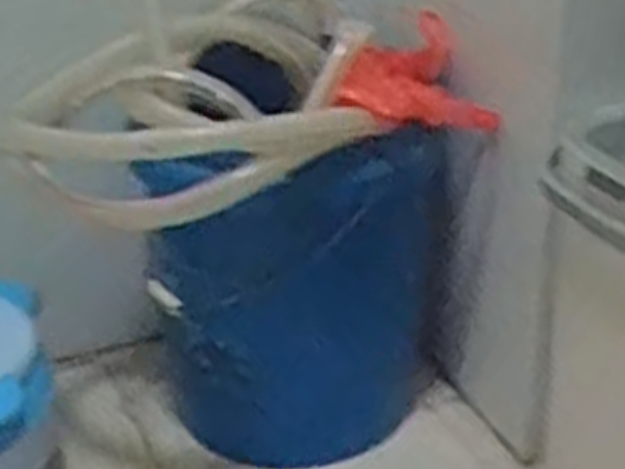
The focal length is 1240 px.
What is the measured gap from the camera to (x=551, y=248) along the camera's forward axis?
115.0 centimetres

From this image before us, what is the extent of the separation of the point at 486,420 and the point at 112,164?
1.649 ft

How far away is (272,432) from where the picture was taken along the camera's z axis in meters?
1.303

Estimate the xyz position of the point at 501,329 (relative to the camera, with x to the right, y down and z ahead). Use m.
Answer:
(0.191, 0.097, 1.254)

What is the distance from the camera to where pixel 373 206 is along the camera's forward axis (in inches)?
45.37

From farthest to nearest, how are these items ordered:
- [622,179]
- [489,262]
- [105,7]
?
[489,262] > [105,7] > [622,179]

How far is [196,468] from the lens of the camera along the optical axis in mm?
1313

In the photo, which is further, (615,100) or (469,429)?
(469,429)

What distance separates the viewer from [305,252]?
1.164 metres

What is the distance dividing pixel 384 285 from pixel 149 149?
0.335 metres

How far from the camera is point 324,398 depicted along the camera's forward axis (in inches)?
51.12

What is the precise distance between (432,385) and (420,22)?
1.301ft

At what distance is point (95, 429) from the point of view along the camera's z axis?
1.342 meters

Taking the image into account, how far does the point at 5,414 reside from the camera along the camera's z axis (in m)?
1.134

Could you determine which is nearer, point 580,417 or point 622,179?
point 622,179

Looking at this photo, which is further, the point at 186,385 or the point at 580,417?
the point at 186,385

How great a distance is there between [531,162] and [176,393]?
458mm

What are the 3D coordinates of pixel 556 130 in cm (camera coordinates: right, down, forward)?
(21.5, -9.1, 108.0)

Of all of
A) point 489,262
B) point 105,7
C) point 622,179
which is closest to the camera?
point 622,179

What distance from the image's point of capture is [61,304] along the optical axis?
136.6cm

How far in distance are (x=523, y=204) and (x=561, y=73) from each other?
0.159 m

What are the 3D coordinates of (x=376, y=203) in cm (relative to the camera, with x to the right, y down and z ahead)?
(5.9, -2.9, 114.9)

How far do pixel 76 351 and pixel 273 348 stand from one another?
0.916 feet
